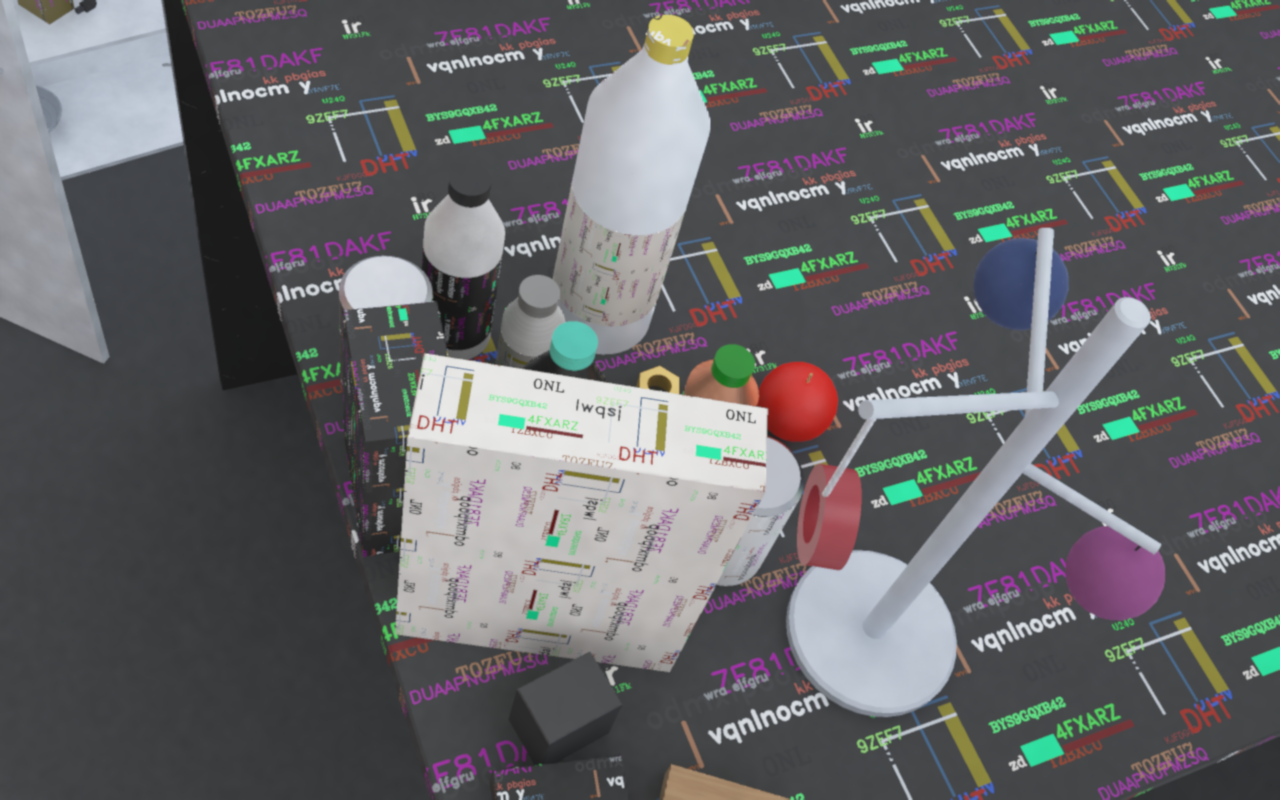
What's the distance from my viewpoint to pixel [670, 231]? I need it in centimetres. Reply in plain English. Answer: Along the camera's viewing axis, pixel [670, 231] is 99 cm out.
distance from camera to the bottle at [631, 188]? I need it in centimetres. Reply in plain English. Answer: In this image, the depth of the bottle at [631, 188] is roughly 93 cm.
Looking at this photo, what's the depth of the block at [564, 710]? I need it in centimetres. Reply in plain English. Answer: The camera sees the block at [564, 710] at a depth of 87 cm.
camera to pixel [525, 266] distance pls
I need it in centimetres. Reply in plain English. Answer: Seen from the camera, pixel [525, 266] lies at a depth of 114 cm.
